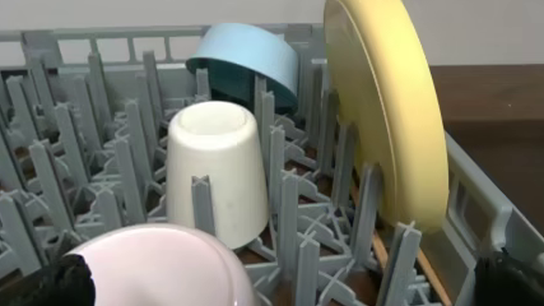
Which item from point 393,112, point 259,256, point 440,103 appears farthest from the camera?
point 440,103

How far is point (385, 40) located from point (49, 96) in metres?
0.381

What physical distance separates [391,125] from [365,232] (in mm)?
101

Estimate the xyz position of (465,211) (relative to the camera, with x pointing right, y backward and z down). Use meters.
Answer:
(0.124, -0.264, 0.037)

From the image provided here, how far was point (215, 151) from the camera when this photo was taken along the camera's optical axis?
259 mm

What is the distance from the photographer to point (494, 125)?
462mm

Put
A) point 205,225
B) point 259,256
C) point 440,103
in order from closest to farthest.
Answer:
point 205,225 → point 259,256 → point 440,103

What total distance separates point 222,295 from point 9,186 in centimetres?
26.4

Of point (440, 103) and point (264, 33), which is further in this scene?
point (440, 103)

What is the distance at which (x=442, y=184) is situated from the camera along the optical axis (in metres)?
0.213

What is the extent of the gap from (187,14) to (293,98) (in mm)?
238

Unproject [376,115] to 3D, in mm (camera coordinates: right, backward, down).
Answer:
(59, -232, -21)

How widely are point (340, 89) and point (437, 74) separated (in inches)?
12.97

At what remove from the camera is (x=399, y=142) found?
21.1 centimetres

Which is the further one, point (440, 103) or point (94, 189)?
point (440, 103)

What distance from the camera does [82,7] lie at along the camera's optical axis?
54.7 centimetres

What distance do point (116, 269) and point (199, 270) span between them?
0.036 m

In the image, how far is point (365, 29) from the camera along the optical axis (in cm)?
21.7

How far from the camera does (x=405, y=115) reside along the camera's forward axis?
203 millimetres

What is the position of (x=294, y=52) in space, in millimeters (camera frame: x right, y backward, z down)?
(24, -419, -102)

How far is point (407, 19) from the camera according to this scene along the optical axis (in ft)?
0.685

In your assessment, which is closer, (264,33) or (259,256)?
(259,256)

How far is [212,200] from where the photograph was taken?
25.9cm
